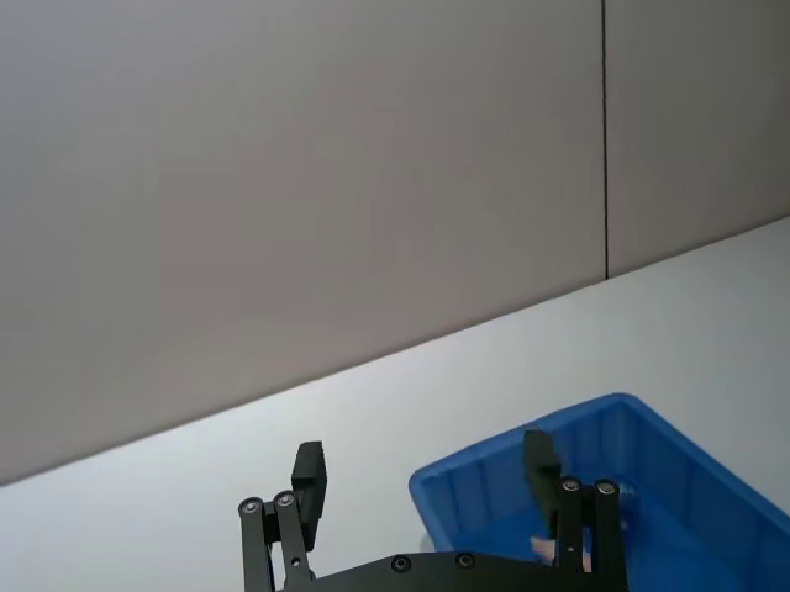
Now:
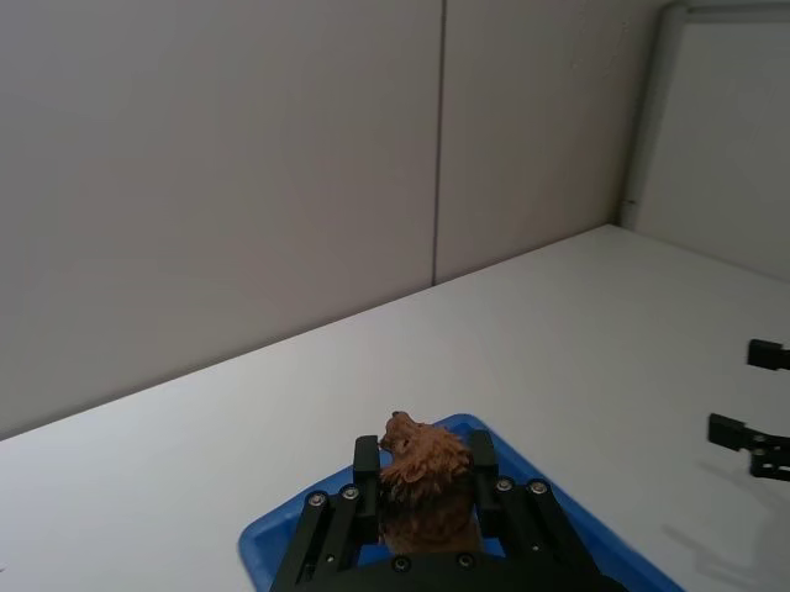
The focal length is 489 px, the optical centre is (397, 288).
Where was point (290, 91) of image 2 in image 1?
[450, 108]
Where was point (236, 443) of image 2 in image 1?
[411, 417]
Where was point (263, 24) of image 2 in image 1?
[424, 54]
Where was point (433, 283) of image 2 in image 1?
[607, 275]
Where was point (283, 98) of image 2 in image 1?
[444, 115]
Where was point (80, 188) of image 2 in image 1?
[290, 208]
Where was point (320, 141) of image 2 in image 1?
[479, 149]
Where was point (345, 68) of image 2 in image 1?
[498, 79]
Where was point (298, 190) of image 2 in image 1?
[461, 195]
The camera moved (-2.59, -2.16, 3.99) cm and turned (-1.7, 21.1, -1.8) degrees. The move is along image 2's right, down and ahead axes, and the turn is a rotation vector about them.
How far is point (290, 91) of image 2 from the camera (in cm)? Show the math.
In image 1: (450, 108)
Lens distortion: small
With the camera's turn undone = (450, 108) rotated by (1.7, -21.1, 1.8) degrees = (273, 85)
Shift in x = 273 − 290 = -17 px
Pixels from centre = 273 − 397 = -124 px
Depth = (focal length × move right − pixels from centre × move ahead) ÷ shift = (489 × (-2.59) − (-124) × 3.99) ÷ (-17) = (-1266.51 − (-494.76)) ÷ (-17) = -771.75 ÷ (-17) = 45.4 cm
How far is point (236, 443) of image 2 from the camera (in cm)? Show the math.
In image 1: (411, 417)
Lens distortion: small
With the camera's turn undone = (411, 417) rotated by (1.7, -21.1, 1.8) degrees = (221, 406)
Shift in y = 406 − 443 = -37 px
Pixels from centre = 406 − 288 = 118 px
Depth = (focal length × move down − pixels from centre × move ahead) ÷ shift = (489 × (-2.16) − 118 × 3.99) ÷ (-37) = (-1056.24 − 470.82) ÷ (-37) = -1527.06 ÷ (-37) = 41.3 cm
